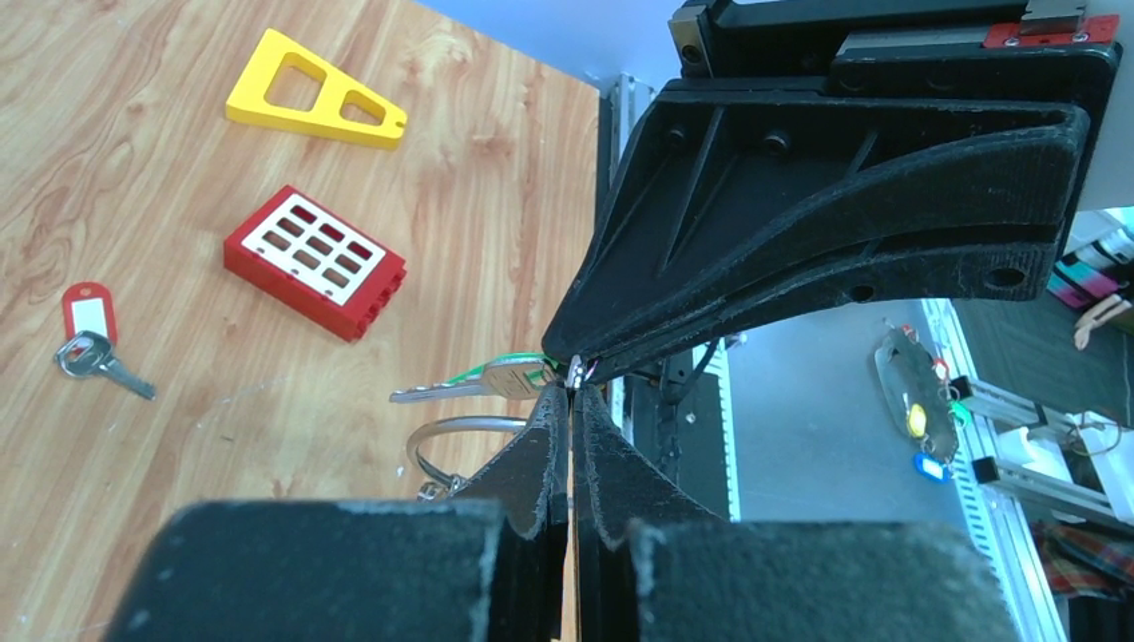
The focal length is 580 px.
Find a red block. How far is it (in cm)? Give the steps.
Pixel: (297, 250)
Edge pixels: (248, 220), (382, 307)
Size in the image = √((382 - 248)² + (307 - 220)²) = 160 px
Real size ≈ 10.1 cm
Distance = focal length · real size / size in the image = 580 · 10.1 / 160 = 36.6 cm
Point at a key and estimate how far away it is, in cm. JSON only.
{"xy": [84, 357], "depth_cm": 32.1}
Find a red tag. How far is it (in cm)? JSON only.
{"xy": [88, 306], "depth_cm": 33.4}
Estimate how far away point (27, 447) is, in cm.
29.6
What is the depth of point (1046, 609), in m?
0.641
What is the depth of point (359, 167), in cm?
47.0
